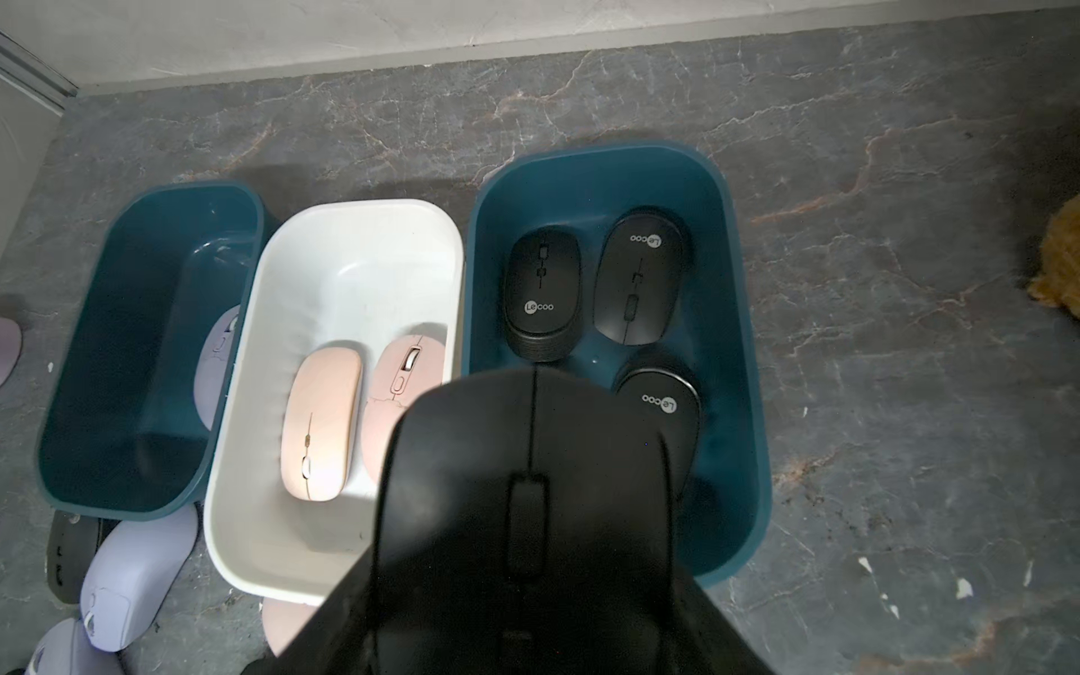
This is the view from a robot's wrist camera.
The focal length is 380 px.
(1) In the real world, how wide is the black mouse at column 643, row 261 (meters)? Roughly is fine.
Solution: Probably around 0.06 m.
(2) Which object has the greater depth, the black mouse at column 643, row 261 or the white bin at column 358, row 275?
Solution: The white bin is farther.
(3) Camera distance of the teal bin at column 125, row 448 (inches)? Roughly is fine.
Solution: Estimated at 13 in.
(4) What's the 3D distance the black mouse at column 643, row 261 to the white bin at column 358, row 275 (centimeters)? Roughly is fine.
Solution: The distance is about 23 cm.
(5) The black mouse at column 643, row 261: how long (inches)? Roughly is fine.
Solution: Probably 4 in.
